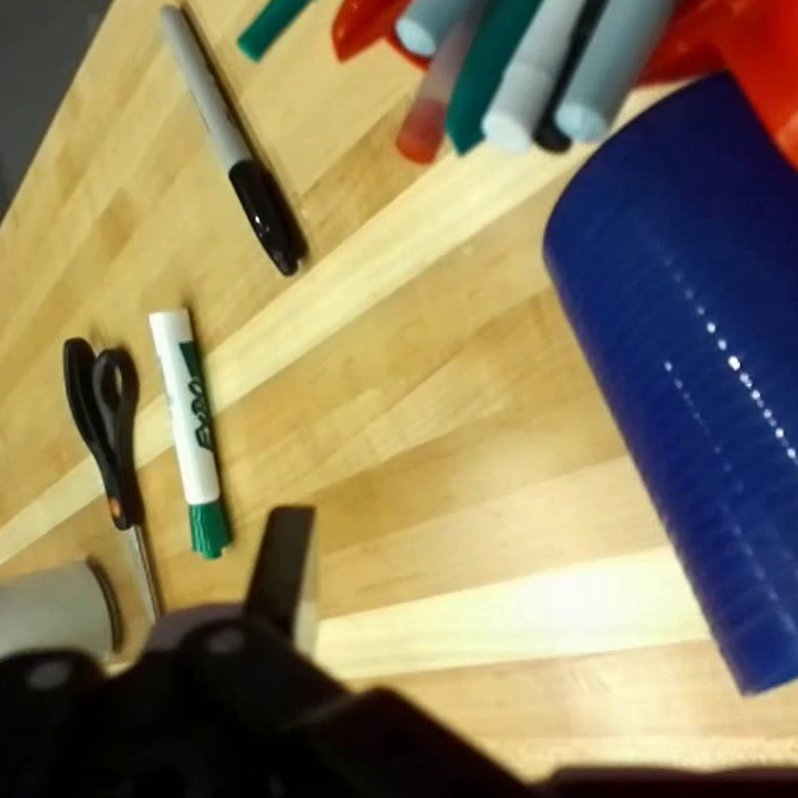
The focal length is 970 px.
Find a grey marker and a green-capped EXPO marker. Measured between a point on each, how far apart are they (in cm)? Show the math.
Grey marker: pixel (649, 8), depth ~ 15.4 cm
Green-capped EXPO marker: pixel (169, 322), depth ~ 44.7 cm
Difference in the image plane ~ 14.9 cm
Depth difference = 44.7 - 15.4 = 29.3 cm
Total distance = sqrt(difference in the image plane**2 + depth difference**2) = sqrt(14.9**2 + 29.3**2) = 32.9 cm
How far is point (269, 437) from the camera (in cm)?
42.2
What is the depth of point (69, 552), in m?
0.669
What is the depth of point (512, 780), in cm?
8.6
